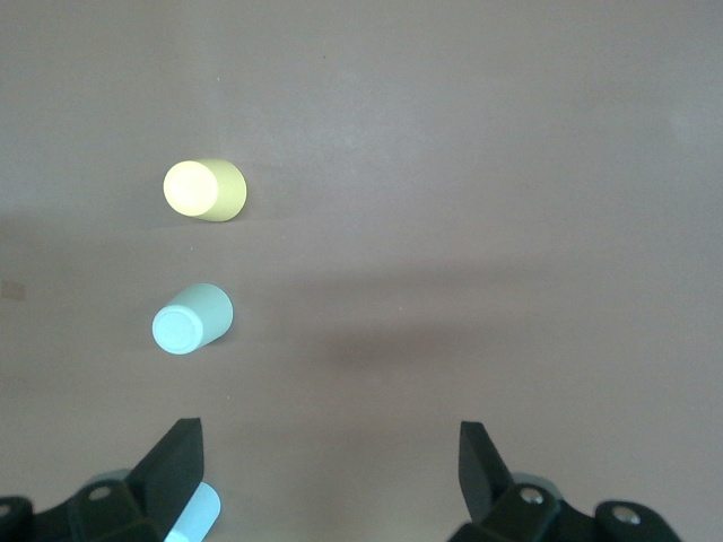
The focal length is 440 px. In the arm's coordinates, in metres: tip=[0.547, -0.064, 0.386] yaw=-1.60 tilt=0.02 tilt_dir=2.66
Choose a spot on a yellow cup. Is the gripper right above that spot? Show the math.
Yellow cup: pixel (206, 191)
Going straight down, the gripper lands at: (355, 279)
Offset right in the image ≈ -0.151 m
Offset up in the image ≈ 0.106 m
Image right, in the arm's axes = (cos(yaw), sin(yaw)) = (cos(-1.60), sin(-1.60)) = (-0.029, -1.000)
Image up, in the arm's axes = (-sin(yaw), cos(yaw)) = (1.000, -0.029)
Move = offset right × image right + offset up × image up = -0.151 × (-0.029, -1.000) + 0.106 × (1.000, -0.029) = (0.110, 0.148) m
Target = tip + move = (0.547, -0.064) + (0.110, 0.148) = (0.657, 0.084) m
Length of the move = √(0.110² + 0.148²) = 0.184 m
Lined up (within 0.02 m)? 0.184 ≥ 0.02, so no
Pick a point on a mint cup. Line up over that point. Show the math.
Mint cup: pixel (191, 320)
Going straight down, the gripper lands at: (355, 279)
Offset right in the image ≈ -0.174 m
Offset up in the image ≈ -0.030 m
Image right, in the arm's axes = (cos(yaw), sin(yaw)) = (cos(-1.60), sin(-1.60)) = (-0.029, -1.000)
Image up, in the arm's axes = (-sin(yaw), cos(yaw)) = (1.000, -0.029)
Move = offset right × image right + offset up × image up = -0.174 × (-0.029, -1.000) + (-0.030) × (1.000, -0.029) = (-0.025, 0.175) m
Target = tip + move = (0.547, -0.064) + (-0.025, 0.175) = (0.522, 0.111) m
Length of the move = √((-0.025)² + 0.175²) = 0.177 m
Lined up to begin with (within 0.02 m)? 0.177 ≥ 0.02, so no
